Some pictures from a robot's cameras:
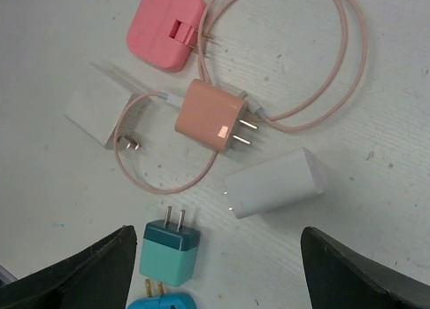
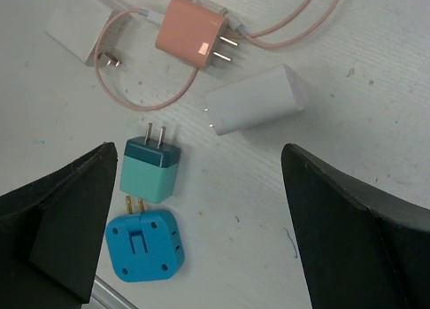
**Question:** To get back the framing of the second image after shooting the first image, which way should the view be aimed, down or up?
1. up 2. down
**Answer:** 2

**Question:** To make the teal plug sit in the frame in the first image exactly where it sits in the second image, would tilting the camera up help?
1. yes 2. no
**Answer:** 2

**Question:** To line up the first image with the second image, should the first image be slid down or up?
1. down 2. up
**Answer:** 2

